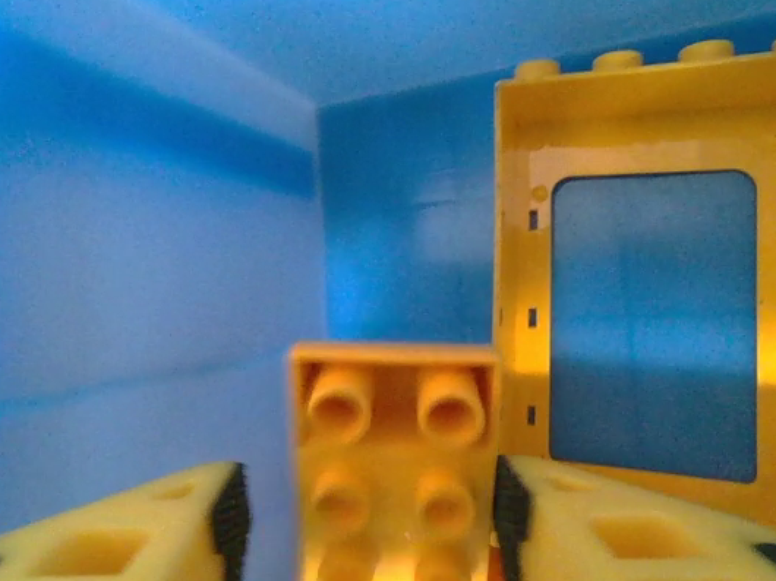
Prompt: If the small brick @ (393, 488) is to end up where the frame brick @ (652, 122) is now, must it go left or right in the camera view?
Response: right

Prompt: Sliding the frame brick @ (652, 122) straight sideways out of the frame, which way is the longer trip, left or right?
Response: left

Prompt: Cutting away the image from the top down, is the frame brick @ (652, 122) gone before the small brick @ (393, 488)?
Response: yes

